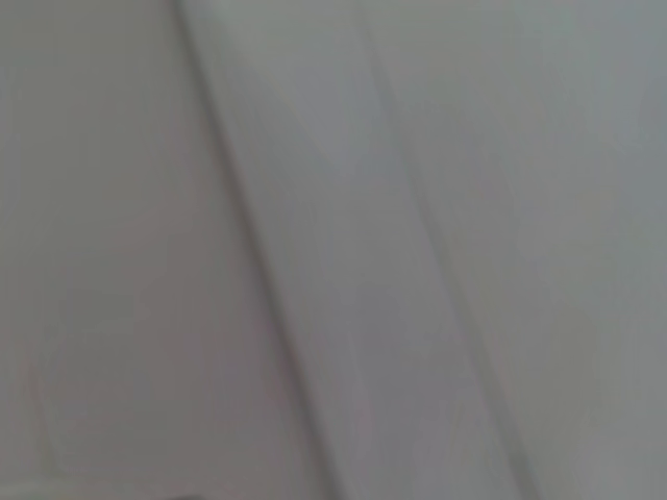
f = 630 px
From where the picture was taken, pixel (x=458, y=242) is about 61.3 centimetres away.
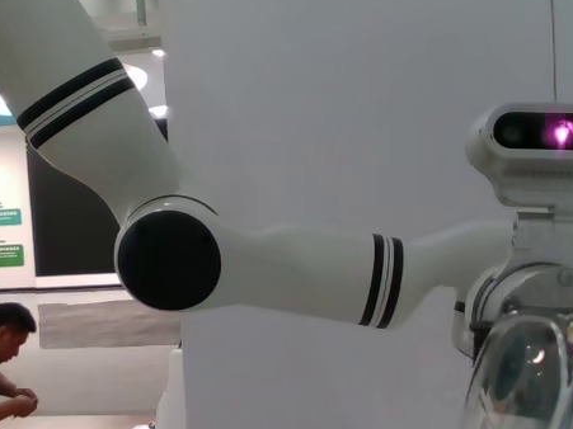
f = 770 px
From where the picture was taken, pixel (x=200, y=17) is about 76.5 centimetres away.
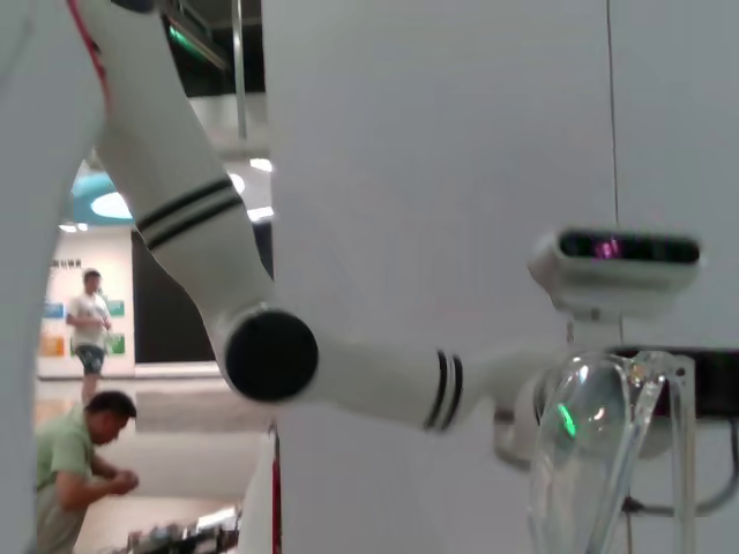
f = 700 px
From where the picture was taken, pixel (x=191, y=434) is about 407.7 centimetres away.
